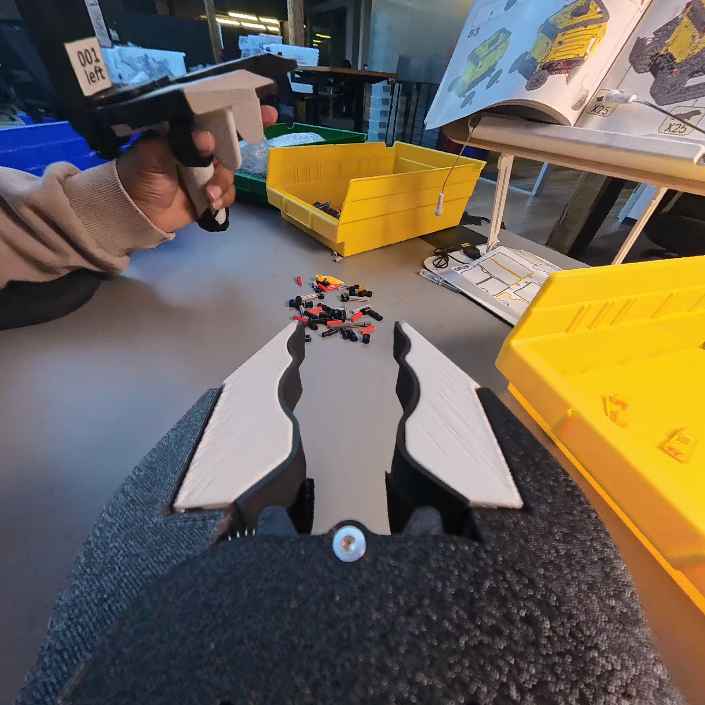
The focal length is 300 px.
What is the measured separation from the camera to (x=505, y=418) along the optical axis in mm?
82

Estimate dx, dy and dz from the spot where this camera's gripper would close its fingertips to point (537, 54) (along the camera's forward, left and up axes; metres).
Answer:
(0.090, -0.152, 0.230)

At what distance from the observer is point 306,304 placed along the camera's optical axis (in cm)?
32.2

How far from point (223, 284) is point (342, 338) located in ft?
0.552

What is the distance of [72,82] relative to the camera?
22.9 centimetres

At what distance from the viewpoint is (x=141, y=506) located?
61 mm

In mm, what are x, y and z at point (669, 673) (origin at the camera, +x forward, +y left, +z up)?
(132, -141, -143)

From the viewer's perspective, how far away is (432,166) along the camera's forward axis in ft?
1.803

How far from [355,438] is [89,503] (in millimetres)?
159

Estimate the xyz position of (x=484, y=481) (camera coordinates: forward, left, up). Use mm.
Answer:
(66, -30, -29)

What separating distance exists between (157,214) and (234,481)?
1.080ft

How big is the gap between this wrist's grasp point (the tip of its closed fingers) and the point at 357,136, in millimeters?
645

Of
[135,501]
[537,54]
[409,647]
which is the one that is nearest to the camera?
[409,647]

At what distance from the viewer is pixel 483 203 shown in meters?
3.086

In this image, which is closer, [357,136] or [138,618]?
[138,618]

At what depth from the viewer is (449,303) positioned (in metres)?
0.351

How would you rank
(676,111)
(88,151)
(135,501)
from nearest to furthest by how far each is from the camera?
(135,501), (676,111), (88,151)

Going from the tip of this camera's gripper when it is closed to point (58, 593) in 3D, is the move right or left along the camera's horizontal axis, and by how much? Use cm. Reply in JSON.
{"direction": "left", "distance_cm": 13.9}

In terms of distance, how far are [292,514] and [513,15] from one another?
1.528 ft

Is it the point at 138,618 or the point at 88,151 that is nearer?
the point at 138,618

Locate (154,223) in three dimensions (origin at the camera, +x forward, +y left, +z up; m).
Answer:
(0.297, 0.199, 0.130)

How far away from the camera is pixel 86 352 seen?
256mm

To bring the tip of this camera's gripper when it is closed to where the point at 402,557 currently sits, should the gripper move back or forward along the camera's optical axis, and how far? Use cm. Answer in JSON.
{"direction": "back", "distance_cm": 10.3}

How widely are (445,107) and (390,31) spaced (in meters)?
6.270

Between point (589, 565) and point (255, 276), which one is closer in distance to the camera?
point (589, 565)

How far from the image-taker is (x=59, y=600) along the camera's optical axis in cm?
13.1

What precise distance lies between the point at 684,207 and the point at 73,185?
2.337 metres
